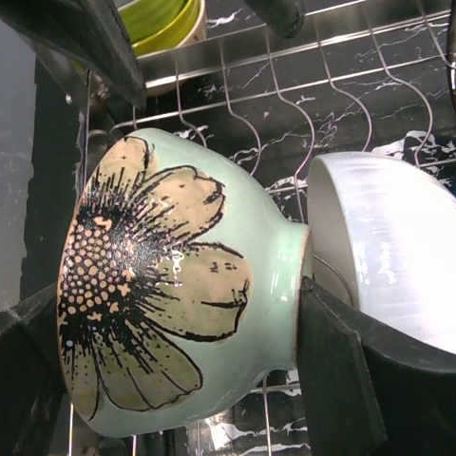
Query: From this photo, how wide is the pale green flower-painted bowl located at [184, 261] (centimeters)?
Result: About 7.1 cm across.
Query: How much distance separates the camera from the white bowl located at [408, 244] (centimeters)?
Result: The camera is 14.5 cm from the white bowl located at [408, 244].
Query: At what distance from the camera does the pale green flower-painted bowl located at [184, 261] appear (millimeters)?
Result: Roughly 115 mm from the viewpoint.
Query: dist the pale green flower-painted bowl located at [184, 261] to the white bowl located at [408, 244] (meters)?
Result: Around 0.083 m.
